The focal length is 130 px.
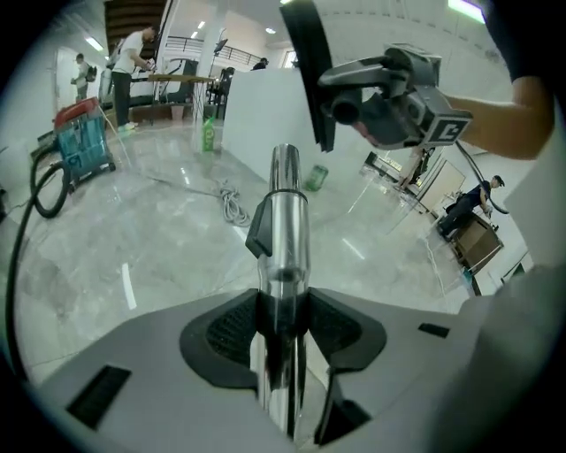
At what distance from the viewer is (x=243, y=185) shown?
63.8 centimetres

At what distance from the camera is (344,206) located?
0.81 m

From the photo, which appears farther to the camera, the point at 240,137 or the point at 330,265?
the point at 240,137

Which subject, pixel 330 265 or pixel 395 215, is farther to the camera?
pixel 395 215

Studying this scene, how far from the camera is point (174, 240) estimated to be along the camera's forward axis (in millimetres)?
333

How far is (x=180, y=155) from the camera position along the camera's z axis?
718 millimetres

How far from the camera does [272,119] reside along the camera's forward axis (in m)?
0.56

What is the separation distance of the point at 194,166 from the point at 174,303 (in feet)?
2.33

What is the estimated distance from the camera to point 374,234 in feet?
2.23

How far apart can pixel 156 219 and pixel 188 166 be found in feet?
1.41

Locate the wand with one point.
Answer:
[284,221]

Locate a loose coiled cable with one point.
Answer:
(232,203)

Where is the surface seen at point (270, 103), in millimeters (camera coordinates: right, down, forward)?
(-60, -612, 534)

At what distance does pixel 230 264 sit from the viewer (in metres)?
0.34

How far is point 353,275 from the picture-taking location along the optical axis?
16.65 inches

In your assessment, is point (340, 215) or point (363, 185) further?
point (363, 185)

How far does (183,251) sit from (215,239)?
99 millimetres

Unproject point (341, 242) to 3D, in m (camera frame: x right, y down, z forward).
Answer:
(0.251, 0.075, 0.534)

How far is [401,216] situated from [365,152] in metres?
0.78
